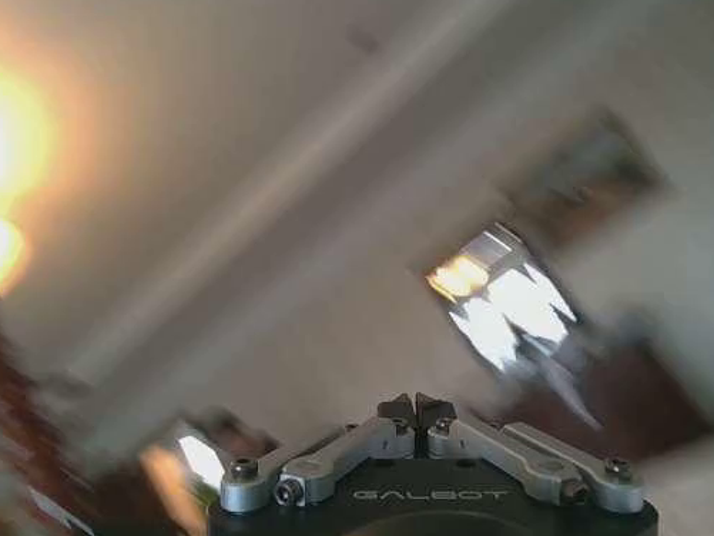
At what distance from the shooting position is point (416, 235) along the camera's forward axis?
3834mm

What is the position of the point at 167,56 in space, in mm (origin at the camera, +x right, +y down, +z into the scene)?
(-695, -778, 2096)

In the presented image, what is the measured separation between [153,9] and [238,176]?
1.27 meters

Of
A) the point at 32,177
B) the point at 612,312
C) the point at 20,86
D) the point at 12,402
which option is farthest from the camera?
the point at 612,312

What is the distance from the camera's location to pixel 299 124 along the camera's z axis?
300.2 centimetres

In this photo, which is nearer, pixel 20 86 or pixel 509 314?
pixel 20 86

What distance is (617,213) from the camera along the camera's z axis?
10.773 ft

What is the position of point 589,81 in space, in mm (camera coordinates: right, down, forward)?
(1414, -1133, 3342)

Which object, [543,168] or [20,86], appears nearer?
[20,86]

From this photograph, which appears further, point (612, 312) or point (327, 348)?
point (327, 348)

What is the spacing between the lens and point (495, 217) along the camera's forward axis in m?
3.60

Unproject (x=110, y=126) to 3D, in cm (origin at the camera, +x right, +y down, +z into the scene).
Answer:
(-97.0, -55.9, 224.9)

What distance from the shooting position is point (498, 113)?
140.82 inches

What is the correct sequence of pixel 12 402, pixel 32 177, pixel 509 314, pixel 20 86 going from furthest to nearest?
pixel 509 314, pixel 32 177, pixel 20 86, pixel 12 402

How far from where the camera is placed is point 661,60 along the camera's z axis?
316.7cm

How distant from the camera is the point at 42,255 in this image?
9.011 ft

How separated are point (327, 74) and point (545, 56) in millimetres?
1537

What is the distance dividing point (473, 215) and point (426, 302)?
2.197ft

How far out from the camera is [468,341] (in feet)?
12.08

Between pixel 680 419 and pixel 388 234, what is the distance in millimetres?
2116

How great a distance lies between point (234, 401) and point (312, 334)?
92.5 centimetres

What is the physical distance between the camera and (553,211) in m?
3.44

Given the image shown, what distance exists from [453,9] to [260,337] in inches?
109.22
